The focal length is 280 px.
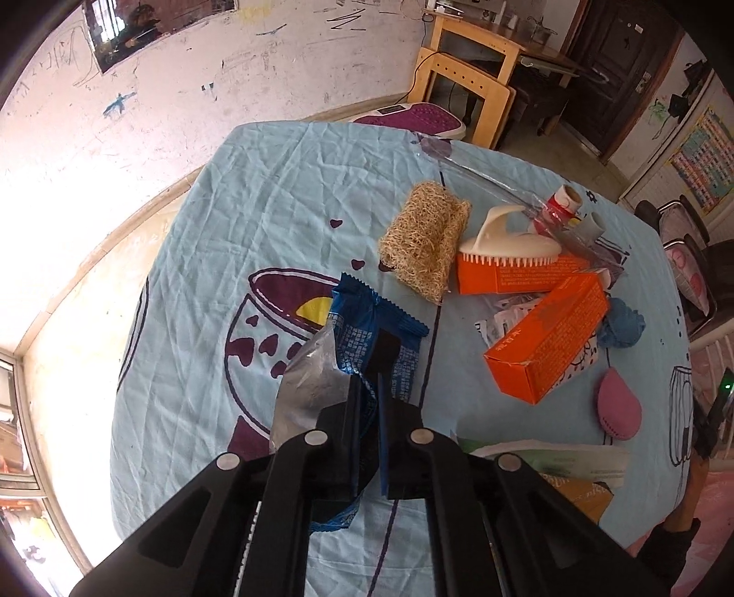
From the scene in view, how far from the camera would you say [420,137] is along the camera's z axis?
8.98 inches

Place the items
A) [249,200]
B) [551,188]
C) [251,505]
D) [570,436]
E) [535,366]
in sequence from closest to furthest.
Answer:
[251,505] < [535,366] < [570,436] < [249,200] < [551,188]

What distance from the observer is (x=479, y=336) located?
0.16m

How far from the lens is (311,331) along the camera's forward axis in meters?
0.16

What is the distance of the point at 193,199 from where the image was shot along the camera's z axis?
185 millimetres

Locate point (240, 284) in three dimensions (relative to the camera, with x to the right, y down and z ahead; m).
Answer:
(-0.080, -0.018, 0.162)

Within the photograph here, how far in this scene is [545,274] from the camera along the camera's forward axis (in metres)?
0.15

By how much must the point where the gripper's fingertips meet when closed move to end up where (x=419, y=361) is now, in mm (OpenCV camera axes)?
(28, -8, 24)

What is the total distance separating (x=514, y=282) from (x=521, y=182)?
0.459ft

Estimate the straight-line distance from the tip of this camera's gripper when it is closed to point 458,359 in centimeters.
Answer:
5.9

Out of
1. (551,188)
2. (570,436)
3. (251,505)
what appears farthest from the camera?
(551,188)

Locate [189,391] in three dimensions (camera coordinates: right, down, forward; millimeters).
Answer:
(-105, 45, 137)

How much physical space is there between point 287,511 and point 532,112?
1.84 metres

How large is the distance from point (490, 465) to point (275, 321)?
0.13 m

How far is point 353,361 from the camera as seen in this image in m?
0.12

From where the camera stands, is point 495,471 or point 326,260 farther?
point 326,260

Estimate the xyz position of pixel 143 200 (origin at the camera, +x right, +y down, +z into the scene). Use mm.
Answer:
(-1104, -548, 967)

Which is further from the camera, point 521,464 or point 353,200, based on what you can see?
point 353,200

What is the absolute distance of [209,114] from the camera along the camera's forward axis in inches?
34.61

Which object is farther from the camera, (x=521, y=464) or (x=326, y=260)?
(x=326, y=260)

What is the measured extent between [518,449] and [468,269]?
0.10m

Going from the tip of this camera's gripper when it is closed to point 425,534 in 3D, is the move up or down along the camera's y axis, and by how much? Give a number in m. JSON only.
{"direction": "down", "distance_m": 0.086}

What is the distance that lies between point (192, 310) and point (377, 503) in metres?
0.16

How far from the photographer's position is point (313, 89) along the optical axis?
3.604 feet

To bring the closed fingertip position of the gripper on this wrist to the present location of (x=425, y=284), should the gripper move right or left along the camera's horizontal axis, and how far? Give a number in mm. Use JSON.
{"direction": "right", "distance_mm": 30}

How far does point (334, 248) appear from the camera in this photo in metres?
0.18

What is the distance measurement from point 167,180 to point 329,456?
1.50 m
